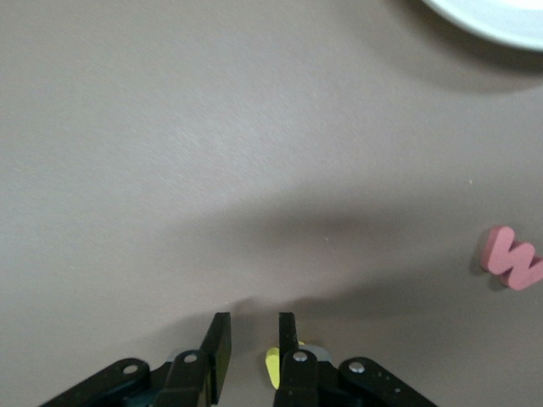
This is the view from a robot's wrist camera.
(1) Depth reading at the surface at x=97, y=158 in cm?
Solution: About 18.0 centimeters from the camera.
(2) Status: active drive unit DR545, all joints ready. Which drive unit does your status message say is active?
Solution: DR545
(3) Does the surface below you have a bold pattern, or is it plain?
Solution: It is plain, with no bold pattern on it.
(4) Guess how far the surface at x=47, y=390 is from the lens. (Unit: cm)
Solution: The depth is 19.3 centimeters.
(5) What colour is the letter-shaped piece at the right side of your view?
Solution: Pink
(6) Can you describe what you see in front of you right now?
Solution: I see a mostly empty, smooth surface with my gripper's two dark fingers at the bottom edge and a bit of something yellow partly hidden behind one of them. A letter-shaped piece sits at the right edge, and part of a pale, round-edged item shows in the top right corner.
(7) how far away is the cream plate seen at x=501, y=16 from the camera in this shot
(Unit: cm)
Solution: I'd say 15.1 centimeters.
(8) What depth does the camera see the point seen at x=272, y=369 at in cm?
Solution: The point seen at x=272, y=369 sits about 17.7 centimeters away.
